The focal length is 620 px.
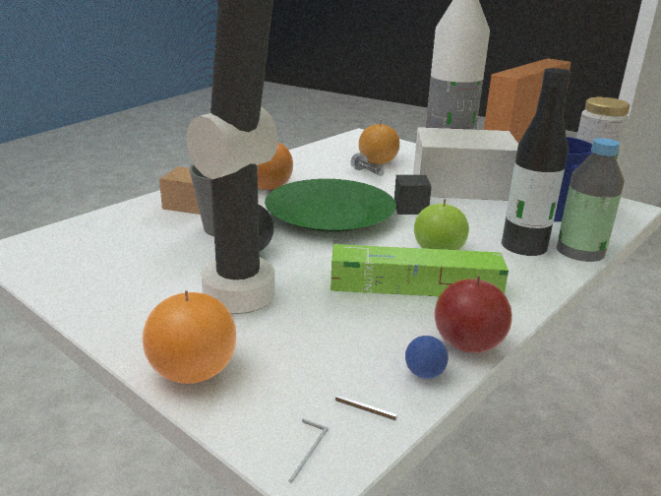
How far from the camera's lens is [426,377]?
574 mm

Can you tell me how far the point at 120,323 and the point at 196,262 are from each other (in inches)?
5.84

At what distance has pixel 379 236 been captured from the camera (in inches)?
33.77

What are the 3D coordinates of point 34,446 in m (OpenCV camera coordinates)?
(-0.661, 0.443, 1.384)

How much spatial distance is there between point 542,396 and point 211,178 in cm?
126.3

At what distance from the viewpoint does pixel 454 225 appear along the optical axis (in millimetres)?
775

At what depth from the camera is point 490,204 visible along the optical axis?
0.973m

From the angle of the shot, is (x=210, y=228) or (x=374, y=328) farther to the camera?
(x=210, y=228)

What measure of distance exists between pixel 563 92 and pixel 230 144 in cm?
40.8

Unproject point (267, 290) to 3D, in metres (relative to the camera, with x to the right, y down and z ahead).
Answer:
(-0.069, 0.047, 0.678)

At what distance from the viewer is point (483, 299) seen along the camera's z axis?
0.593 meters

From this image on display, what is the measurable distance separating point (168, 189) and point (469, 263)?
0.447 m

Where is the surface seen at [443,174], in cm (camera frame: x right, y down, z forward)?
(17.5, -11.4, 97.3)

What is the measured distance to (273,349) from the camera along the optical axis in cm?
61.9

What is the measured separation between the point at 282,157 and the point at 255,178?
334 mm

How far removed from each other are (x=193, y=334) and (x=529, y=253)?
1.572ft

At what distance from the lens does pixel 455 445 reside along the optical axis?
56.41 inches

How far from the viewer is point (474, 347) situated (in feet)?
1.968

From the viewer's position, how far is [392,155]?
110.1 centimetres
